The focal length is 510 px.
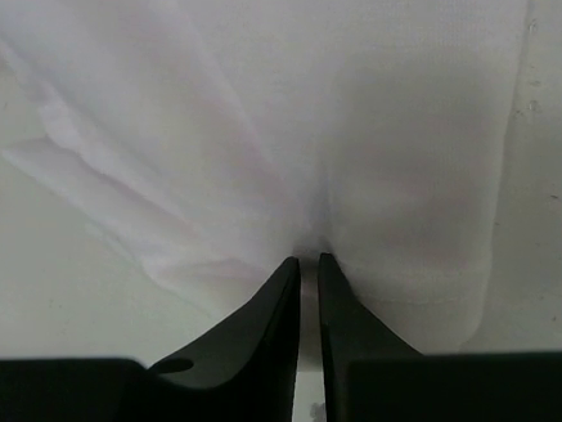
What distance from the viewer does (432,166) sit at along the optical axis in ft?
0.436

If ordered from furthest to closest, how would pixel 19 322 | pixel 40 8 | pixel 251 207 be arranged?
1. pixel 19 322
2. pixel 40 8
3. pixel 251 207

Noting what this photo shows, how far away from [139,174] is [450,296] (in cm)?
12.6

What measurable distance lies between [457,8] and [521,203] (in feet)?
0.172

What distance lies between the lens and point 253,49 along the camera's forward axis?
161 millimetres

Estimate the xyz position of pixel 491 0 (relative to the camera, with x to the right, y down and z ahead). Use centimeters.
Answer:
(5.2, -5.2, 11.9)

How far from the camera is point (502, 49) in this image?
0.119 m

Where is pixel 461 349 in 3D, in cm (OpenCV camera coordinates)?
(5.0, 3.9, 13.8)

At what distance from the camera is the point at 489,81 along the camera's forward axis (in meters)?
0.122

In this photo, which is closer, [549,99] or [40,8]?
[549,99]

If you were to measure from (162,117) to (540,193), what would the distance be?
13.0 cm

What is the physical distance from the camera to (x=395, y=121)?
137 mm

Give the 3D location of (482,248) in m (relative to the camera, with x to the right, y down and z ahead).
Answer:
(0.054, 0.010, 0.130)

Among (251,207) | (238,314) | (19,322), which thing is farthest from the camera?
(19,322)

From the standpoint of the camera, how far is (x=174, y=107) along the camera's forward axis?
18.4 centimetres

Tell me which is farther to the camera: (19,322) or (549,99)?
(19,322)

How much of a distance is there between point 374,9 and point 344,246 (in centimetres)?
6.8

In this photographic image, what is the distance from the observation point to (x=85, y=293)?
0.246 metres

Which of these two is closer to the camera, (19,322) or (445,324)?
(445,324)

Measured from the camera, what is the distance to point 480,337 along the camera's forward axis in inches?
5.30

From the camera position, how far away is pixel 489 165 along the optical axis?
0.410 ft

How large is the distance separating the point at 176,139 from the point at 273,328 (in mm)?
109
